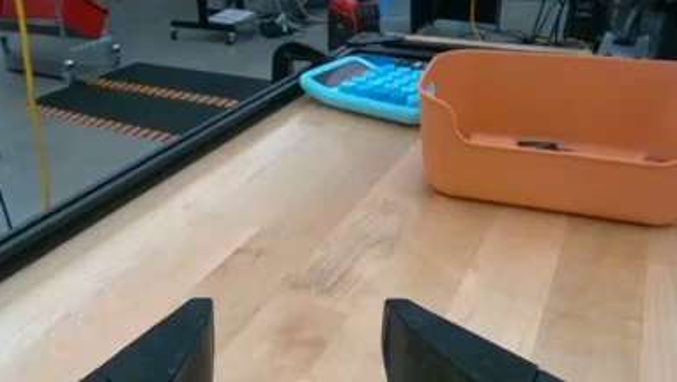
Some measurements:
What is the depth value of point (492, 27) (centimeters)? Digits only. 400.5
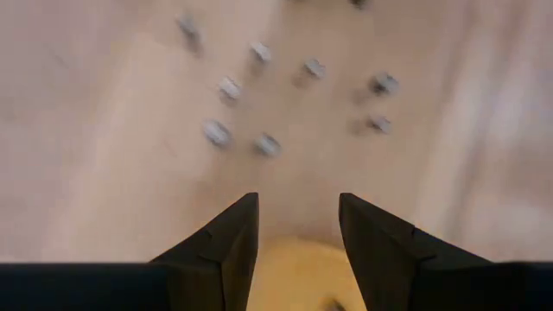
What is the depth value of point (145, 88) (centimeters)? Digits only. 23.1
